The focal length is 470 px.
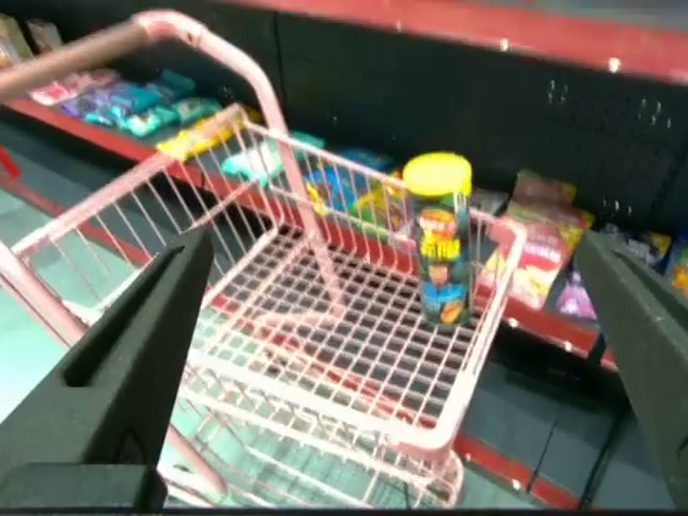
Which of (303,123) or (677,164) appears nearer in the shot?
(677,164)

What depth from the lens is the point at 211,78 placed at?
1275 millimetres

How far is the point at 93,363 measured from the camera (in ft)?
0.272

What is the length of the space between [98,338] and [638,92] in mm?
861

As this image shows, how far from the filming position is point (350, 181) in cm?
94.6

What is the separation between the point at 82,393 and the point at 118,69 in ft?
5.475

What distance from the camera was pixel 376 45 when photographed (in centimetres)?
93.5

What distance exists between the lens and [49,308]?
47.1 centimetres

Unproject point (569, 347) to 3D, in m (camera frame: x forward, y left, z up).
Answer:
(0.695, -0.346, -0.137)

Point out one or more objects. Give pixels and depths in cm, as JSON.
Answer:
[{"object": "cart", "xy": [48, 72], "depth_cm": 53.4}, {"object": "candy packets", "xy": [543, 251], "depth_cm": 75.5}, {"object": "yellow-lidded can", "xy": [442, 245], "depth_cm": 49.6}]

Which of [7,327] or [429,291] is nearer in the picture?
[429,291]

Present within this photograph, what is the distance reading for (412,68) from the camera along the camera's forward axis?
92.0 centimetres

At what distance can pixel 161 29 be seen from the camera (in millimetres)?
665

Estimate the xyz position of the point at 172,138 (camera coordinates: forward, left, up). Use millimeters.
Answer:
(1173, 419, 295)

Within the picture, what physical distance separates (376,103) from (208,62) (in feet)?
1.714

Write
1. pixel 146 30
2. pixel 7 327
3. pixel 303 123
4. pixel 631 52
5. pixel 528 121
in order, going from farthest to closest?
pixel 7 327
pixel 303 123
pixel 528 121
pixel 146 30
pixel 631 52

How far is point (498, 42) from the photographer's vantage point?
520 millimetres

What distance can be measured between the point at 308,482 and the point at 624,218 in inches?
32.23
